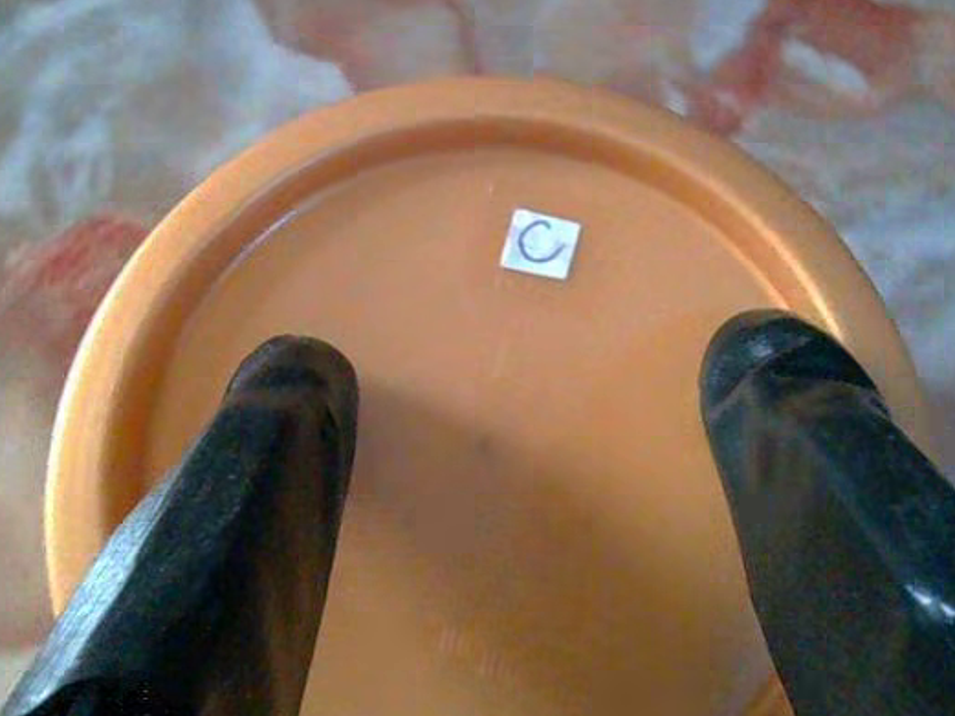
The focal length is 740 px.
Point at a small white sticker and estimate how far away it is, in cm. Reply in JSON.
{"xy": [543, 244], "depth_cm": 12.4}
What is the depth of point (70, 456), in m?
0.108
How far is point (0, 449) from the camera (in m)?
0.166
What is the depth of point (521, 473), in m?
0.112
